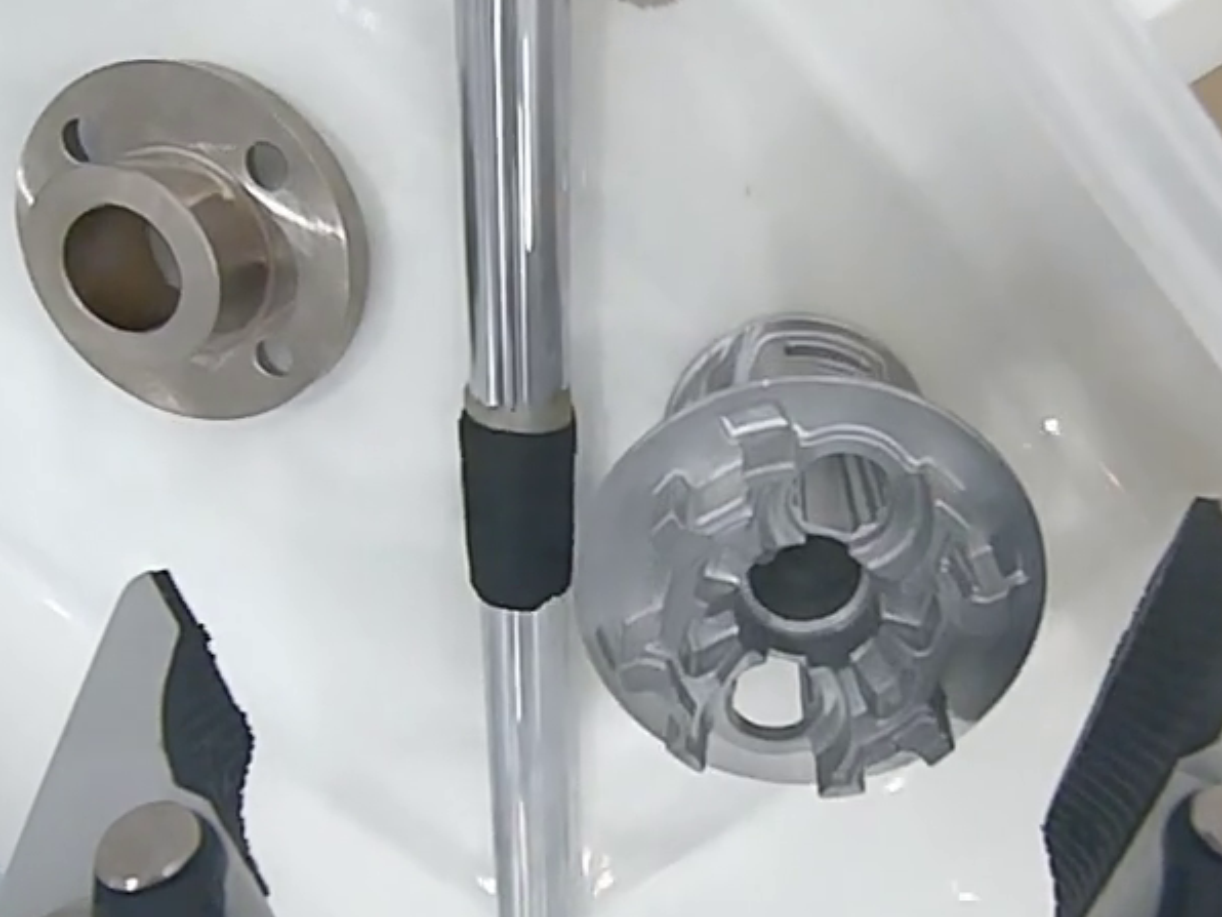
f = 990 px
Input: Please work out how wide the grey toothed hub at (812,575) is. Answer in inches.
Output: 2.1 inches
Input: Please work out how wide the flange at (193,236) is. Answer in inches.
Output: 2.0 inches
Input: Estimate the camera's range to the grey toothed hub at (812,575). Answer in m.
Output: 0.116 metres
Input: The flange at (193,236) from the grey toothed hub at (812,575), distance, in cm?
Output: 10.4 centimetres
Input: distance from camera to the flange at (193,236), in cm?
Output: 14.4 centimetres
